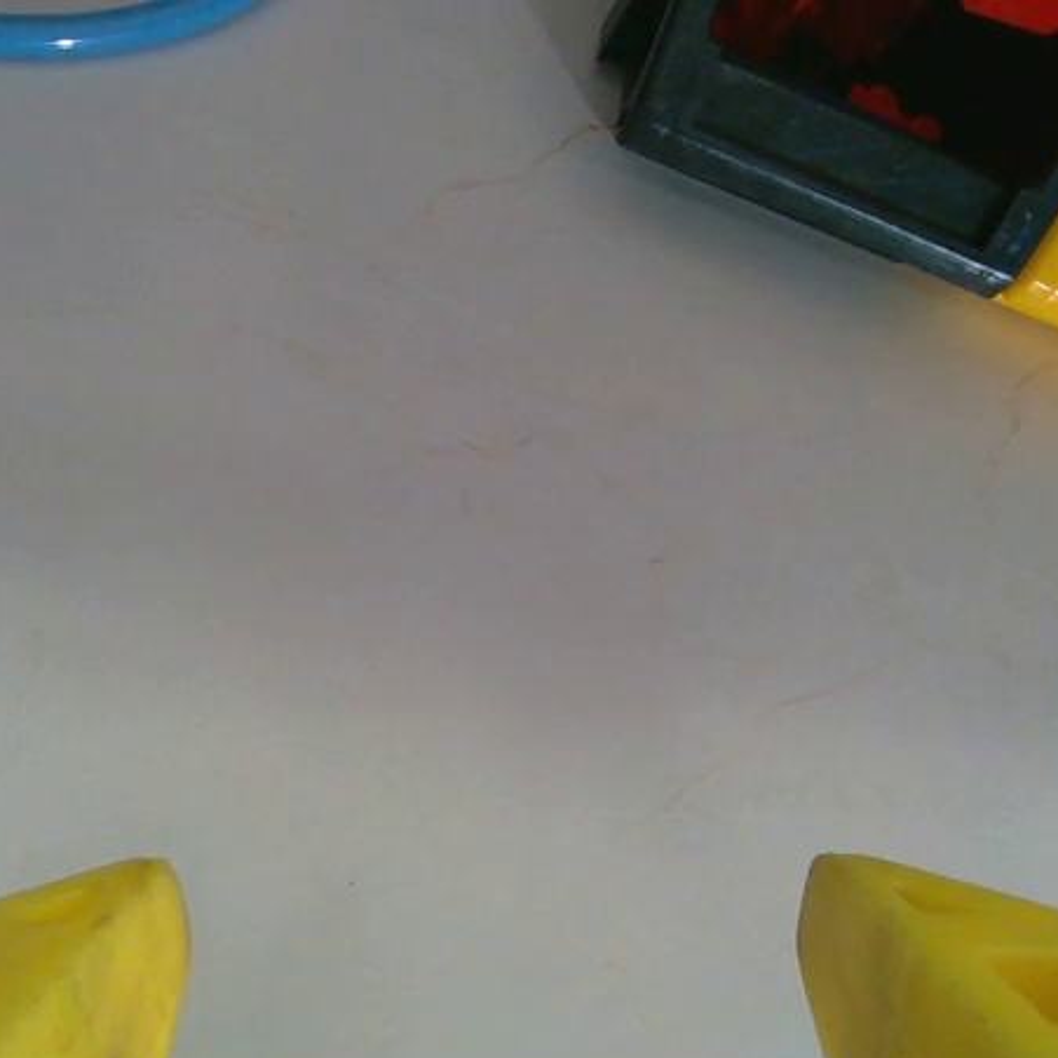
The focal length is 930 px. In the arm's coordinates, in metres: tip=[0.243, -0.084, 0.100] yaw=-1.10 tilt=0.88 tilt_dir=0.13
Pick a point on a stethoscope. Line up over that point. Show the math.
Stethoscope: at (24, 45)
Where the gripper would land: (316, 910)
Offset right in the image ≈ -0.077 m
Offset up in the image ≈ 0.178 m
Image right, in the arm's axes = (cos(yaw), sin(yaw)) = (cos(-1.10), sin(-1.10)) = (0.454, -0.891)
Image up, in the arm's axes = (-sin(yaw), cos(yaw)) = (0.891, 0.454)
Move = offset right × image right + offset up × image up = -0.077 × (0.454, -0.891) + 0.178 × (0.891, 0.454) = (0.124, 0.149) m
Target = tip + move = (0.243, -0.084) + (0.124, 0.149) = (0.367, 0.065) m
Distance to move = √(0.124² + 0.149²) = 0.194 m
Lined up already (within 0.02 m)? 0.194 ≥ 0.02, so no
